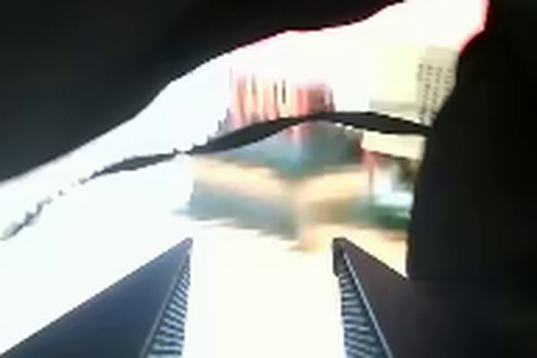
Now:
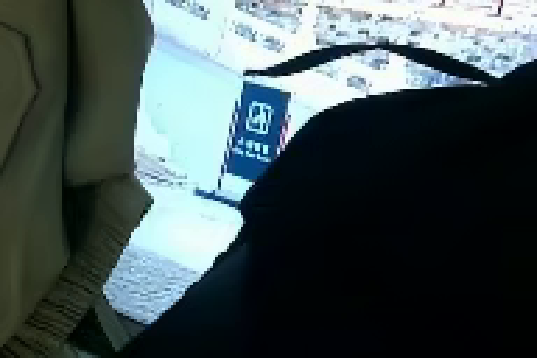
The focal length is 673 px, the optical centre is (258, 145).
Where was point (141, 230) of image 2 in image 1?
out of view
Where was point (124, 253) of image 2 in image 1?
out of view
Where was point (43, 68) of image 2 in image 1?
out of view
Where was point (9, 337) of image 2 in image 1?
out of view
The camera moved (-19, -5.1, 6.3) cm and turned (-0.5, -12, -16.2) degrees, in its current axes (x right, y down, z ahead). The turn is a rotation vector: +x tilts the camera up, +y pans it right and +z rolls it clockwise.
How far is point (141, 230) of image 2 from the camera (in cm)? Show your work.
Same point in image 1: out of view, so can't triangulate
Depth by eye: about 41.7 cm
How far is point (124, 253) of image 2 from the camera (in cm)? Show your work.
Same point in image 1: out of view, so can't triangulate
Depth by eye: about 42.5 cm
